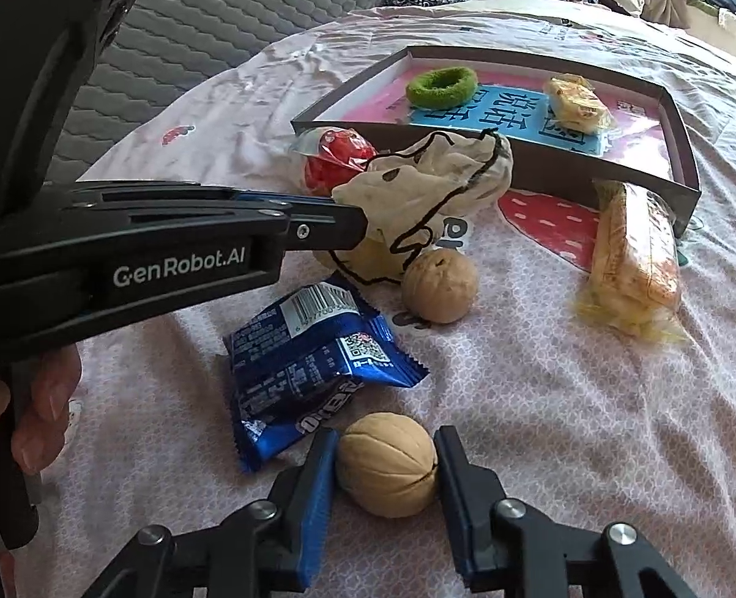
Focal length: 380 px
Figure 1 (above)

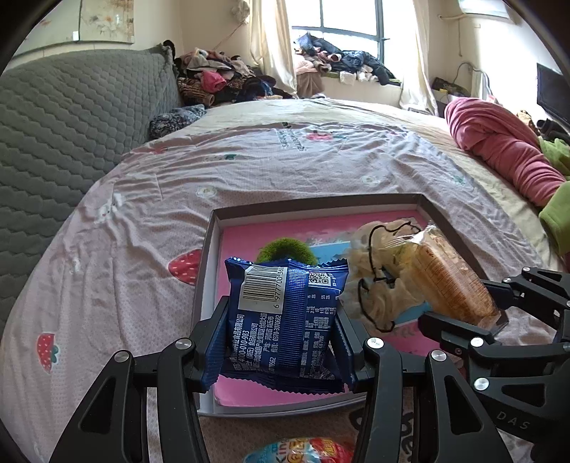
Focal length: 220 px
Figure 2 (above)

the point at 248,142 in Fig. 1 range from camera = 34.2 centimeters
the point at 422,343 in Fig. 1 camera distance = 14.7 centimeters
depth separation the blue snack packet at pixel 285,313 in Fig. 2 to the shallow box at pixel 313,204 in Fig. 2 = 17.9 centimeters
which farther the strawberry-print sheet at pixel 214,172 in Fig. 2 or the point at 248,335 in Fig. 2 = The strawberry-print sheet at pixel 214,172 in Fig. 2
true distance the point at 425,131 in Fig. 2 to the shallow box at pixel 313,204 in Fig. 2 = 84.8 centimeters
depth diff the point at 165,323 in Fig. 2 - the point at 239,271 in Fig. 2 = 7.4 centimeters
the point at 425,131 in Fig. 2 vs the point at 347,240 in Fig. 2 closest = The point at 347,240 in Fig. 2
